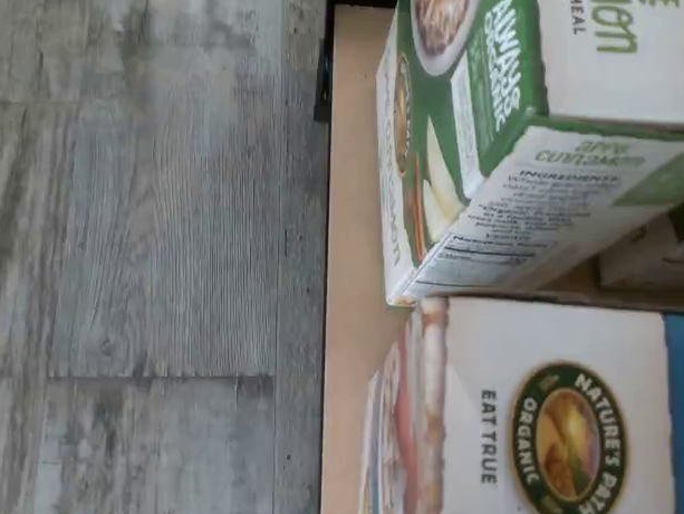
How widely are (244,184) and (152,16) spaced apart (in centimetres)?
13.9

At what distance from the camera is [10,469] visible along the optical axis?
379mm

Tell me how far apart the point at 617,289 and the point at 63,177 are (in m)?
0.335

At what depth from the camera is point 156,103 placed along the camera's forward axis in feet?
1.470

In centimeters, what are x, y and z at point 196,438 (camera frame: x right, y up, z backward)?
(-8.4, -10.4, -38.8)

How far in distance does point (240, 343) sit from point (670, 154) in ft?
0.963

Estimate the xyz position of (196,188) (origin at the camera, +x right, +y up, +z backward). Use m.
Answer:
(-0.093, 0.044, -0.432)

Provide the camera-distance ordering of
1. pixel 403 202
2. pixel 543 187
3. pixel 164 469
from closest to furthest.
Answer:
pixel 543 187 → pixel 403 202 → pixel 164 469

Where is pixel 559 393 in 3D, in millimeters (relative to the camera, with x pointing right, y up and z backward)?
(43, -27, -132)

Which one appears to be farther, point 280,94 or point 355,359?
point 280,94

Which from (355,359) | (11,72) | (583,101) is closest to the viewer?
(583,101)

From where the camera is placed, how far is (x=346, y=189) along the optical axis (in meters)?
0.353

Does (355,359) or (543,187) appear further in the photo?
(355,359)

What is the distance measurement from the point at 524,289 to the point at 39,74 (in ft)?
1.136

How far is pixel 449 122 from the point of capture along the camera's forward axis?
0.203 m

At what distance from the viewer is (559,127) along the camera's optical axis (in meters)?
0.146

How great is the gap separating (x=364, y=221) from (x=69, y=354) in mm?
193

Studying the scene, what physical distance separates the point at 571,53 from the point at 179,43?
0.367m

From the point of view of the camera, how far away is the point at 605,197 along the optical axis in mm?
182

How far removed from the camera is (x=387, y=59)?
314 mm

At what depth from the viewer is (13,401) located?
1.278 ft

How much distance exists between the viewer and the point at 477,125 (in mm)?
176

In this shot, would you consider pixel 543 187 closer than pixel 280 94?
Yes
